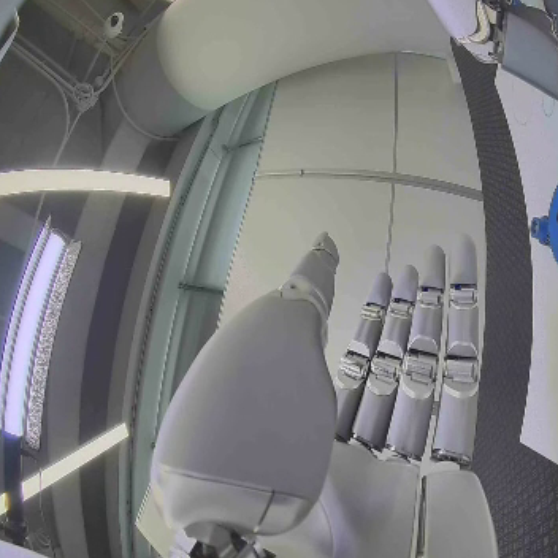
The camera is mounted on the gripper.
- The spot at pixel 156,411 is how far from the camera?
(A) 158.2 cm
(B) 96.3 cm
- A
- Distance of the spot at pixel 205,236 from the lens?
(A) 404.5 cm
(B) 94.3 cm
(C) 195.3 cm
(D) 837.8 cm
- C
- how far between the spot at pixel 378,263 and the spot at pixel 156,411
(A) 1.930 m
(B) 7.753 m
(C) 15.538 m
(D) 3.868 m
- A
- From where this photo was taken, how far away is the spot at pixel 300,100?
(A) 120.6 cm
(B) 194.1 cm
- A
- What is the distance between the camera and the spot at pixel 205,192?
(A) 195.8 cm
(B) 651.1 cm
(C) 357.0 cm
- A
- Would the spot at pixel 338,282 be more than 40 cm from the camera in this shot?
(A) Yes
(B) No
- A
